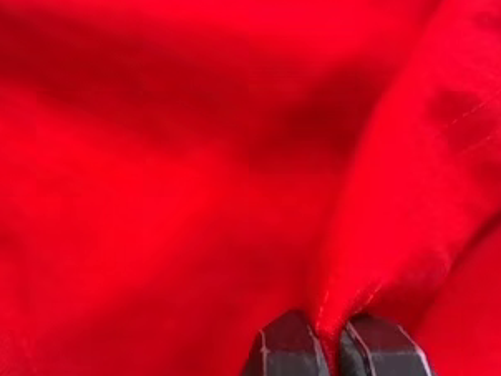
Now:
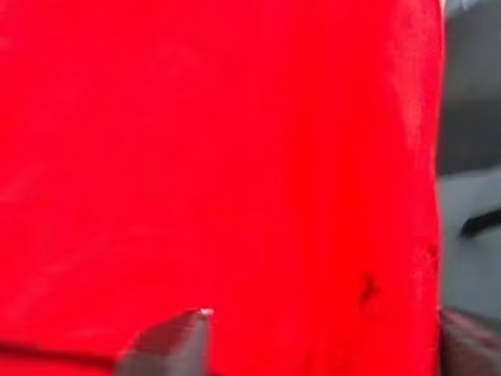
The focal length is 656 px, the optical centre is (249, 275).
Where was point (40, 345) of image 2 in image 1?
out of view
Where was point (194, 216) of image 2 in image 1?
out of view
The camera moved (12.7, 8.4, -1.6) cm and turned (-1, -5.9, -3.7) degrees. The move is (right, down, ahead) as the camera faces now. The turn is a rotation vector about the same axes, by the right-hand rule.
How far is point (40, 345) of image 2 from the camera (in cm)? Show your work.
Same point in image 1: out of view, so can't triangulate
Depth ~ 10.3 cm
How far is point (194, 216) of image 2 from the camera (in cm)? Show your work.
Same point in image 1: out of view, so can't triangulate
Depth ~ 12.0 cm
